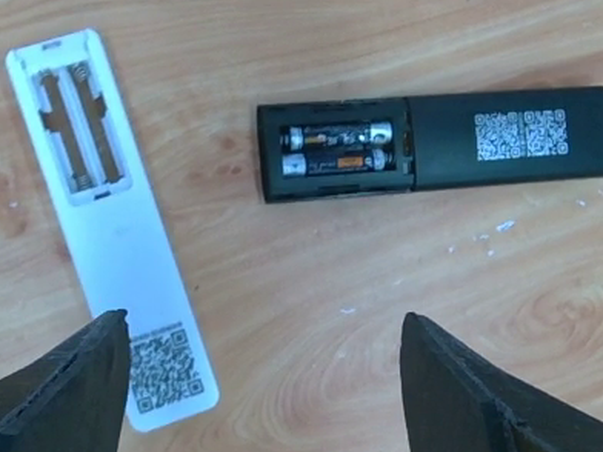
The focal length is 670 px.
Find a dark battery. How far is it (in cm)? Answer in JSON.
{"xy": [356, 160], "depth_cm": 26.6}
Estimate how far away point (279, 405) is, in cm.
27.5
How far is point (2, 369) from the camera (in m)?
0.26
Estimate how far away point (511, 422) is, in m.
0.09
